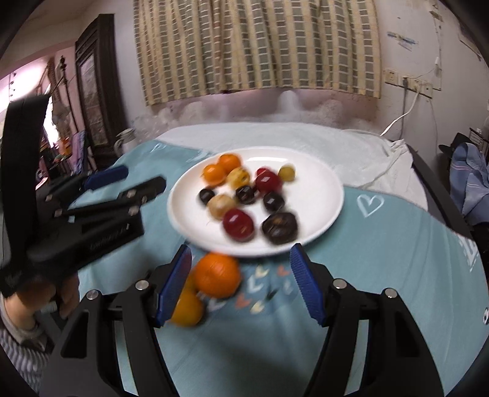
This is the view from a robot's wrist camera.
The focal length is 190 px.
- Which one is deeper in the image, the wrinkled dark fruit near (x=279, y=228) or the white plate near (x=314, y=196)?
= white plate
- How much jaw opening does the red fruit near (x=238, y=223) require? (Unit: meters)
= 0.040
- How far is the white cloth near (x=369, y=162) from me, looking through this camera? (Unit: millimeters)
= 330
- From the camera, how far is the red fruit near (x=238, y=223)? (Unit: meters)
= 0.204
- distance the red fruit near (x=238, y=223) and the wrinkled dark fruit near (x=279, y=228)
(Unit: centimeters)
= 4.4
